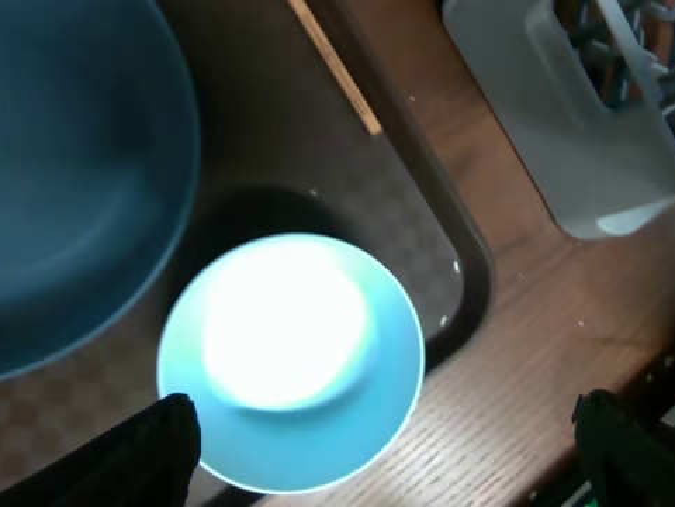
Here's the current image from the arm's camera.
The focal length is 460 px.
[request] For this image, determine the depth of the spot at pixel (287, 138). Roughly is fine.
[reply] Roughly 10 inches from the viewpoint.
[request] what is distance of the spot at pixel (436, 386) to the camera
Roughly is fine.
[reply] 11 inches from the camera.
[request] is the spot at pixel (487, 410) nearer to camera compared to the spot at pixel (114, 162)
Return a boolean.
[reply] false
